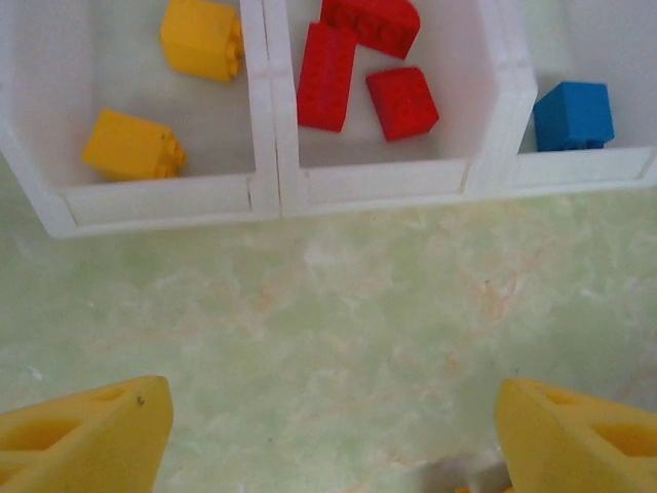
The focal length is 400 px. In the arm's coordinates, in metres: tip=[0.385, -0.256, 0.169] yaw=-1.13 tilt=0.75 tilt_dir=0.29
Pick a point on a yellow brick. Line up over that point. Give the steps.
Yellow brick: pixel (128, 148)
Going straight down, the gripper lands at: (299, 353)
Offset right in the image ~ -0.098 m
Offset up in the image ~ 0.108 m
Image right, in the arm's axes = (cos(yaw), sin(yaw)) = (cos(-1.13), sin(-1.13)) = (0.427, -0.904)
Image up, in the arm's axes = (-sin(yaw), cos(yaw)) = (0.904, 0.427)
Move = offset right * image right + offset up * image up = -0.098 * (0.427, -0.904) + 0.108 * (0.904, 0.427) = (0.056, 0.135) m
New position = tip + move = (0.385, -0.256) + (0.056, 0.135) = (0.441, -0.121) m
Length of the move = sqrt(0.056**2 + 0.135**2) = 0.146 m
Lined up before moving (within 0.02 m)? 0.146 >= 0.02, so no
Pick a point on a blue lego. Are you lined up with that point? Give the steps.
Blue lego: pixel (573, 113)
Going straight down, the gripper lands at: (299, 353)
Offset right in the image ~ 0.167 m
Offset up in the image ~ 0.150 m
Image right, in the arm's axes = (cos(yaw), sin(yaw)) = (cos(-1.13), sin(-1.13)) = (0.427, -0.904)
Image up, in the arm's axes = (-sin(yaw), cos(yaw)) = (0.904, 0.427)
Move = offset right * image right + offset up * image up = 0.167 * (0.427, -0.904) + 0.150 * (0.904, 0.427) = (0.207, -0.087) m
New position = tip + move = (0.385, -0.256) + (0.207, -0.087) = (0.592, -0.343) m
Length of the move = sqrt(0.207**2 + (-0.087)**2) = 0.225 m
Lined up (within 0.02 m)? 0.225 >= 0.02, so no
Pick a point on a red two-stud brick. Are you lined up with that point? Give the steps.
Red two-stud brick: pixel (400, 92)
Going straight down, the gripper lands at: (299, 353)
Offset right in the image ~ 0.057 m
Offset up in the image ~ 0.159 m
Image right, in the arm's axes = (cos(yaw), sin(yaw)) = (cos(-1.13), sin(-1.13)) = (0.427, -0.904)
Image up, in the arm's axes = (-sin(yaw), cos(yaw)) = (0.904, 0.427)
Move = offset right * image right + offset up * image up = 0.057 * (0.427, -0.904) + 0.159 * (0.904, 0.427) = (0.168, 0.016) m
New position = tip + move = (0.385, -0.256) + (0.168, 0.016) = (0.553, -0.240) m
Length of the move = sqrt(0.168**2 + 0.016**2) = 0.169 m
Lined up (within 0.02 m)? 0.169 >= 0.02, so no
